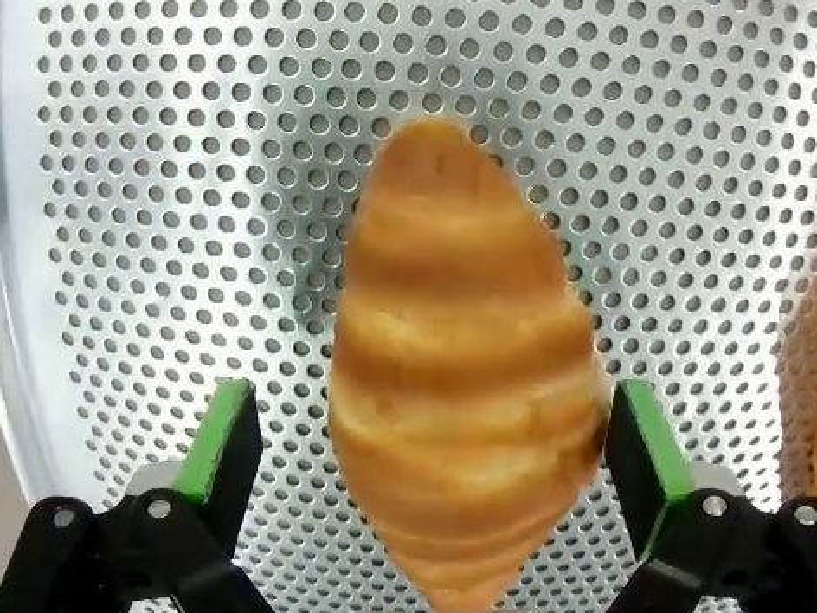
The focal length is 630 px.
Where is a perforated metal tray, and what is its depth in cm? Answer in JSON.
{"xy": [714, 59], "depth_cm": 14.8}
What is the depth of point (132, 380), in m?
0.176
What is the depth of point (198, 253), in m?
0.163
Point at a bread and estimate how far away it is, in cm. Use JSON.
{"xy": [471, 406], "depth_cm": 12.5}
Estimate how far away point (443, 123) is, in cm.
13.8
